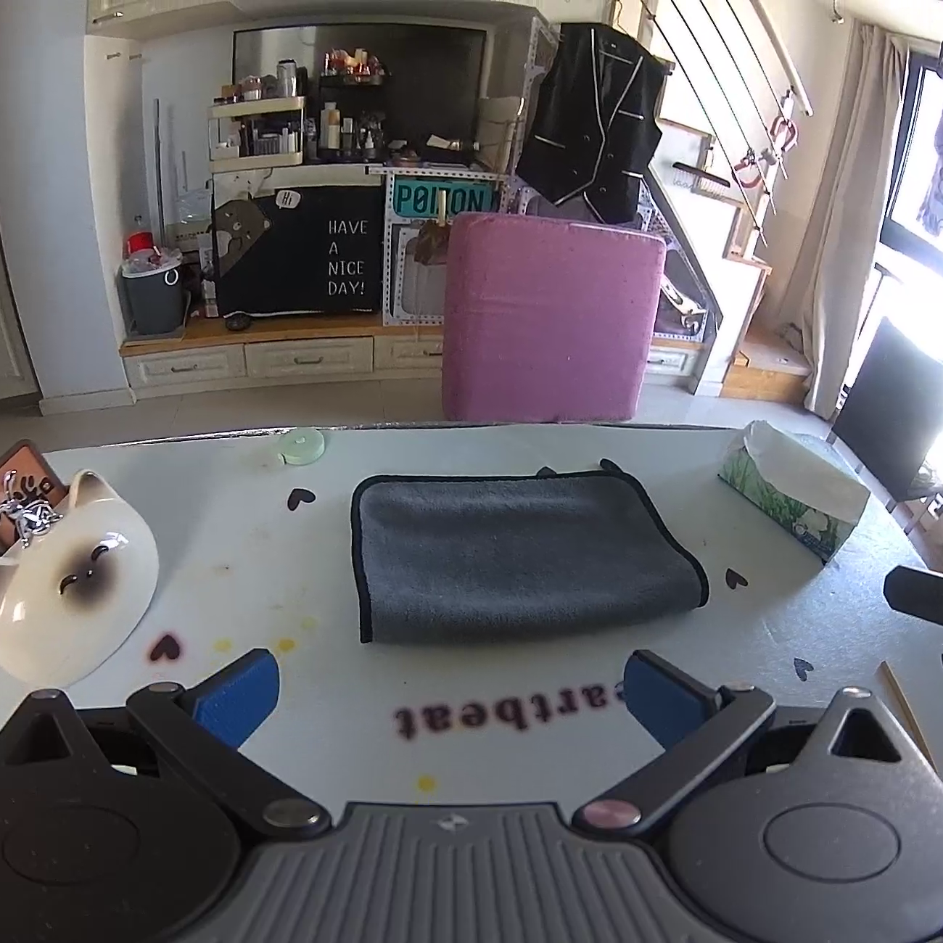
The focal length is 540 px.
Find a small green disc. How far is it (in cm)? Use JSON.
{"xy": [302, 445], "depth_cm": 55.1}
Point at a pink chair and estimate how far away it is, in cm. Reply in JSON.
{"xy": [551, 316], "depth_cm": 167.4}
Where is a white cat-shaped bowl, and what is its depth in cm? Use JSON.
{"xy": [65, 581], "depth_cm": 31.2}
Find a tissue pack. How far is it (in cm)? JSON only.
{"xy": [794, 497], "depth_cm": 51.0}
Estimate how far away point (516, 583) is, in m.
0.453
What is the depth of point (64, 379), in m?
1.719
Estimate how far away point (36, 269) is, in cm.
136.7
